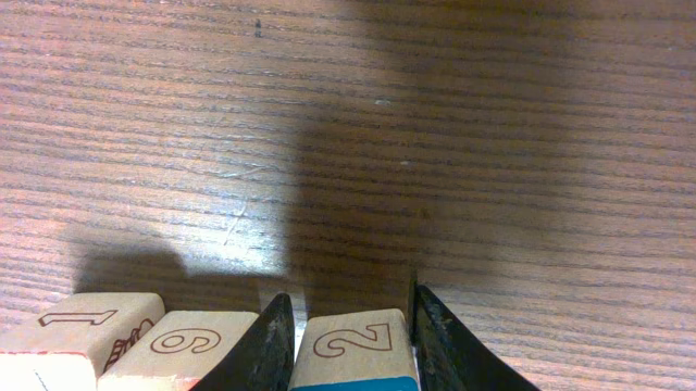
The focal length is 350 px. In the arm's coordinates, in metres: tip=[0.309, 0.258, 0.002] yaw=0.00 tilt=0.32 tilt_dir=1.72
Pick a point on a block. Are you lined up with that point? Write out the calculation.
Block: pixel (356, 354)
Going straight down, the gripper lands at: (343, 323)
Gap right in the picture ≈ 0.004 m
Gap up in the picture ≈ -0.002 m
Picture right, in the arm's axes = (cos(yaw), sin(yaw)) = (cos(0.00), sin(0.00)) = (1.000, 0.000)
Picture up, in the arm's axes = (-sin(yaw), cos(yaw)) = (0.000, 1.000)
Move = gap right * picture right + gap up * picture up = 0.004 * (1.000, 0.000) + (-0.002) * (0.000, 1.000) = (0.004, -0.002) m
Goal = tip + move = (0.309, 0.258) + (0.004, -0.002) = (0.313, 0.256) m
Distance to move = sqrt(0.004^2 + (-0.002)^2) = 0.004 m
Lined up (within 0.02 m)? 0.004 < 0.02, so yes
